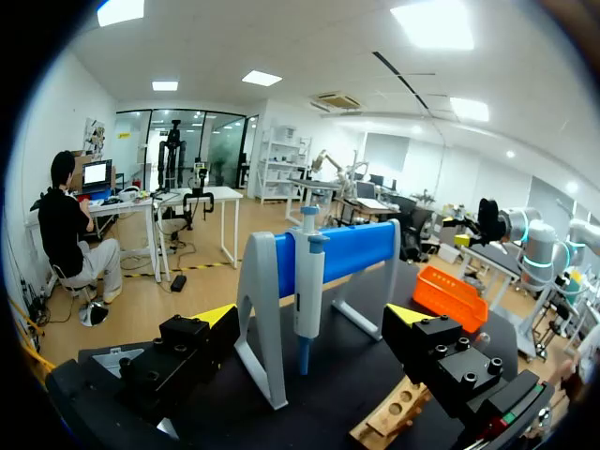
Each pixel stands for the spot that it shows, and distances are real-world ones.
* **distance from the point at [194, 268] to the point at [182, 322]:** 201cm
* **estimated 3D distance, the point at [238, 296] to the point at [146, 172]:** 552cm
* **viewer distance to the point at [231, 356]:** 30cm
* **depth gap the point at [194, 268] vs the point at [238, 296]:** 147cm
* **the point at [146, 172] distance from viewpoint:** 361cm
